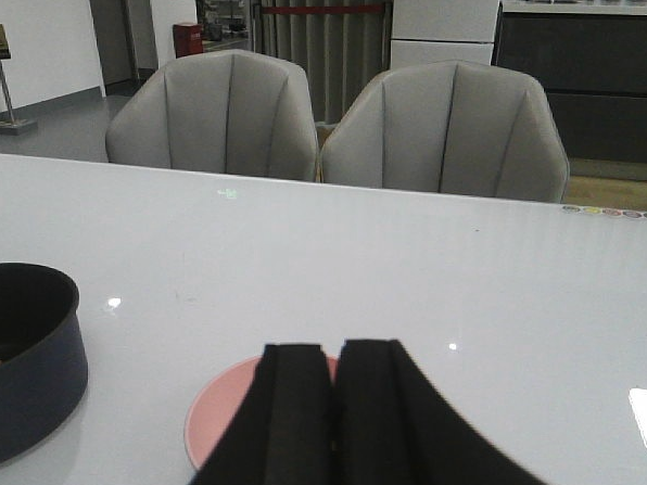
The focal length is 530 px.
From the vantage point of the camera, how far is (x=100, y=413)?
17.18 inches

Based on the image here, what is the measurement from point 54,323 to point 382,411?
1.578 feet

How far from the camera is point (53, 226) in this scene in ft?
2.503

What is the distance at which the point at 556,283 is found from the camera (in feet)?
2.051

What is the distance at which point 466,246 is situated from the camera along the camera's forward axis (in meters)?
0.709

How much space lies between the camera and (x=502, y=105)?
1.074 meters

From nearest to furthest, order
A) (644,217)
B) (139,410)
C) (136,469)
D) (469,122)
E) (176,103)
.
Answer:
(136,469) → (139,410) → (644,217) → (469,122) → (176,103)

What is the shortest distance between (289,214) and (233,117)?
52.2 centimetres

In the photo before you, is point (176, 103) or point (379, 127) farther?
point (176, 103)

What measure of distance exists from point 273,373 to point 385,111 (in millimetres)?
1092

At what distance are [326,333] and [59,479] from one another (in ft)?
0.842

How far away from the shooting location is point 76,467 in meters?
0.390

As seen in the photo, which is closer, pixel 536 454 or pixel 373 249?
pixel 536 454

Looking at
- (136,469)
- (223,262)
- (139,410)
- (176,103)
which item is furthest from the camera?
(176,103)

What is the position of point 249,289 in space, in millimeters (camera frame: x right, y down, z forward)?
(-85, 53, 610)

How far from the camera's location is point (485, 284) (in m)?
0.622

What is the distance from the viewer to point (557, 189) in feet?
3.203

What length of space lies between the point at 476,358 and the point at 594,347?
11.9 cm

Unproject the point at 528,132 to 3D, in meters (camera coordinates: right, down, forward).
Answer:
(0.390, -0.209, 1.027)

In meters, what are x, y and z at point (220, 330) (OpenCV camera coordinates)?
(-0.103, 0.089, 0.539)

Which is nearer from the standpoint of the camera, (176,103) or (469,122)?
(469,122)

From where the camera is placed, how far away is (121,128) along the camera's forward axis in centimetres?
117.9

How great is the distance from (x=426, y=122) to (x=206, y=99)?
0.503 m
